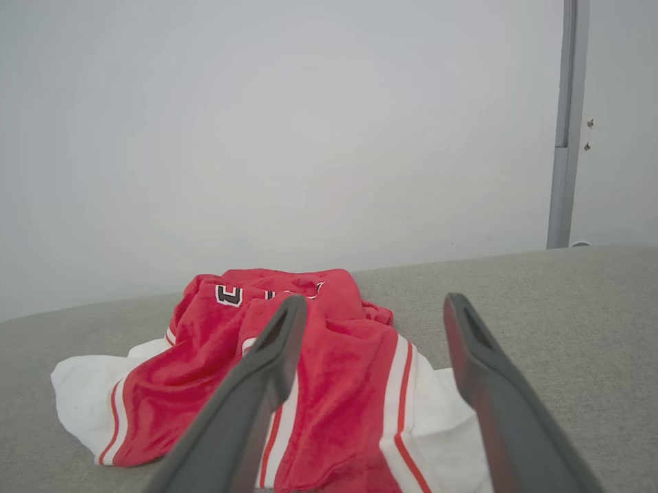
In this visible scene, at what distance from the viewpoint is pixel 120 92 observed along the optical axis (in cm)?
53.3

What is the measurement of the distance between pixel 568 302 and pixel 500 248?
0.909 feet

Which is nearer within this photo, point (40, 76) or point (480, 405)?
point (480, 405)

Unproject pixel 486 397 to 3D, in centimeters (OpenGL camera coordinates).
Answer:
(3.4, -3.3, -6.9)

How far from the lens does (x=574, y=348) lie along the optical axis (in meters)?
0.243

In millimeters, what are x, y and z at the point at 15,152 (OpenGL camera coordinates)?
(-511, 154, -587)

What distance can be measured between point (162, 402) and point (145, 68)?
1.559 ft

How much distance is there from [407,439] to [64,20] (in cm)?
68.0

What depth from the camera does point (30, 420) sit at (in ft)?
1.076

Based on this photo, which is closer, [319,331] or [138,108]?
[319,331]

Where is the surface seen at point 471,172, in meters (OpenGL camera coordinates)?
(0.226, 0.117, -0.517)

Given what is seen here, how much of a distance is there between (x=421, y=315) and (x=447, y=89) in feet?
1.138

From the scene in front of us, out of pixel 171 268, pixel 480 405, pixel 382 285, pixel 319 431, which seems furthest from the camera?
pixel 171 268

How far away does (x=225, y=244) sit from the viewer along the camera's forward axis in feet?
2.009

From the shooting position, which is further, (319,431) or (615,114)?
(615,114)

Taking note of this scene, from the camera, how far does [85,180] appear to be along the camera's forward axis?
596mm

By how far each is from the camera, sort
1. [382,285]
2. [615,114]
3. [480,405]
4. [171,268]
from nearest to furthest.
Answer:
1. [480,405]
2. [382,285]
3. [615,114]
4. [171,268]

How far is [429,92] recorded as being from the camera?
0.481m

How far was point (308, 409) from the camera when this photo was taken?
0.200 meters

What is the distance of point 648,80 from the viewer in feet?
1.517

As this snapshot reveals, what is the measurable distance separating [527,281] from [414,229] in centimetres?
24.4

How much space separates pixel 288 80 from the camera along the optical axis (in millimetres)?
498

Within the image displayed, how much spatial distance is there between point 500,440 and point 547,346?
239mm
